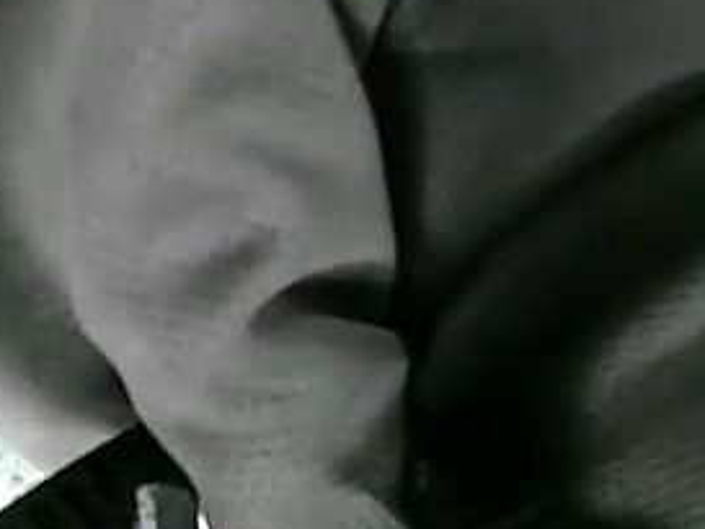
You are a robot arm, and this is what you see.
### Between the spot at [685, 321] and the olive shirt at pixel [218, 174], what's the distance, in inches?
2.1in

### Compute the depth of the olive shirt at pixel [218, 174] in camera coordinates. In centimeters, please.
10.2cm

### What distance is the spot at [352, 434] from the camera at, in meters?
0.109m

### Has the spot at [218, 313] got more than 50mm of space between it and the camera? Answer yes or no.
yes

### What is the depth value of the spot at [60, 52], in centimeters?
10.2cm

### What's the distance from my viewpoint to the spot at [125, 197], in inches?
4.0in

